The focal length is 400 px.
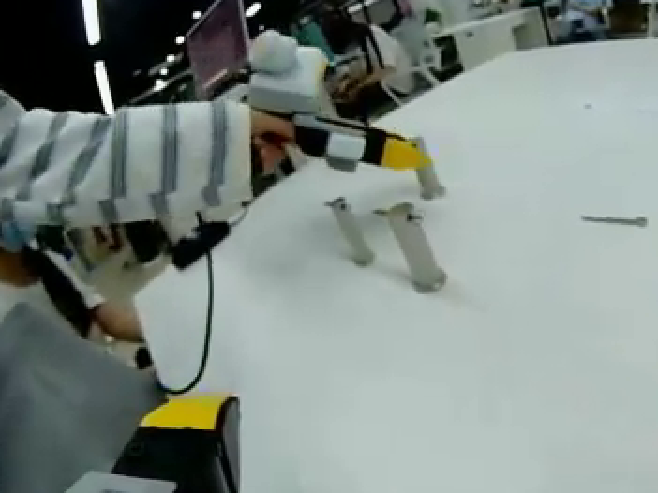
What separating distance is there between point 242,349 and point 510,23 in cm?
380.8

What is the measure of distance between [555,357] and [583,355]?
0.051 feet

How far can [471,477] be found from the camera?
153 millimetres

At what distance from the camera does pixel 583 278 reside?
214mm

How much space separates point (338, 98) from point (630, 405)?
2432mm

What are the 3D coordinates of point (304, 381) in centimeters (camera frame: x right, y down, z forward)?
(-2.0, 9.2, 26.5)

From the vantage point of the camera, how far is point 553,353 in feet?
0.60

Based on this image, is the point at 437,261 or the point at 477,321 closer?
the point at 477,321

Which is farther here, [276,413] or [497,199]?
[497,199]

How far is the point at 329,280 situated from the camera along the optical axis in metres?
0.36

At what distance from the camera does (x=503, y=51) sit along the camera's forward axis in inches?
120.04

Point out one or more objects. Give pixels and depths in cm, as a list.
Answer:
- small cotter pin (612, 222): 23.9 cm

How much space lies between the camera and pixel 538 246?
261 millimetres

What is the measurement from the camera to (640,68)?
1.614 ft

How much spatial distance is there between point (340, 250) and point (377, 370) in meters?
0.18

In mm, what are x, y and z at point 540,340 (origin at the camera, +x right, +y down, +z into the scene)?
(115, 55, 195)

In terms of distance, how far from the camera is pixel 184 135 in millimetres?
340

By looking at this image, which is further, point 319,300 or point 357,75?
point 357,75
